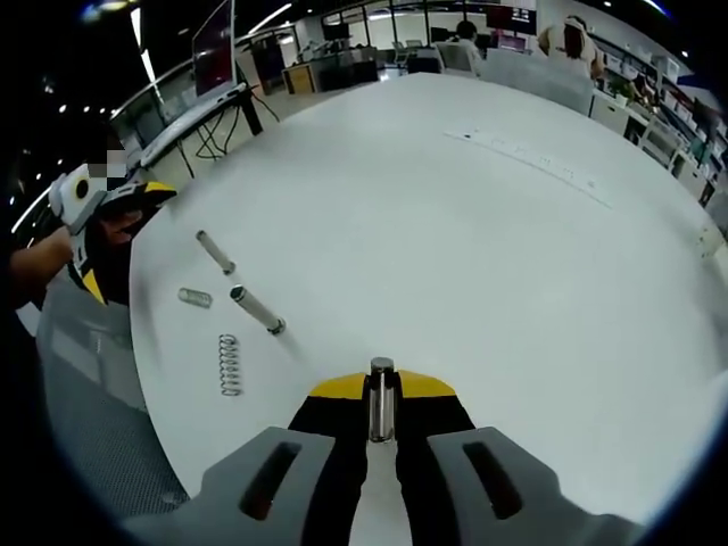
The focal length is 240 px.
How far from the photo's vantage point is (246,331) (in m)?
0.186

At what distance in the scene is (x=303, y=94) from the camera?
12.686ft

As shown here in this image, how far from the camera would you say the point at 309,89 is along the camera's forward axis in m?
3.764

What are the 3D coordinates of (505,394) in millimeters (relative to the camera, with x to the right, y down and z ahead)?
(88, 85, 129)

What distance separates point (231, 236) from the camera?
268 millimetres

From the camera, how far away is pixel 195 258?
0.257 meters

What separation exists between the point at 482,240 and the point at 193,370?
0.985 feet

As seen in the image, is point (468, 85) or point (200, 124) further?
point (468, 85)

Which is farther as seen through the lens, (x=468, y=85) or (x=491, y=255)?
(x=468, y=85)

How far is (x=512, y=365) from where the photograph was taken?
0.139m

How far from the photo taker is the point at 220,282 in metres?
0.224

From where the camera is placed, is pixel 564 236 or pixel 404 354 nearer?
pixel 404 354

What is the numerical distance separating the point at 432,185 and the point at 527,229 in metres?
0.117

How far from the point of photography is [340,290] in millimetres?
198

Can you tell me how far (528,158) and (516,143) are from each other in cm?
5.2

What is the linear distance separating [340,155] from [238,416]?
357 mm

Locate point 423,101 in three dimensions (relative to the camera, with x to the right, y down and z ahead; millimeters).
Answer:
(118, -401, 473)
